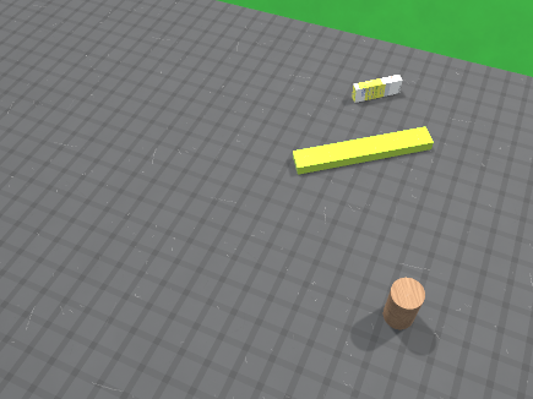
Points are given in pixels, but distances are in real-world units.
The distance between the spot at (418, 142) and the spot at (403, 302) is 9 inches.
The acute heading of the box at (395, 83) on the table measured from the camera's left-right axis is 13°.
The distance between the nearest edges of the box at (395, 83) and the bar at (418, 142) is 3 inches.
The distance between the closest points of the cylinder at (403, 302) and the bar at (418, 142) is 7 inches.
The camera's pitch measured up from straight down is 36°.
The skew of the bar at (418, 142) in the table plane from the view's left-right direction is 10°.
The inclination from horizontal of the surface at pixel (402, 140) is 0°.
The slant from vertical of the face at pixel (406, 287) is 90°.
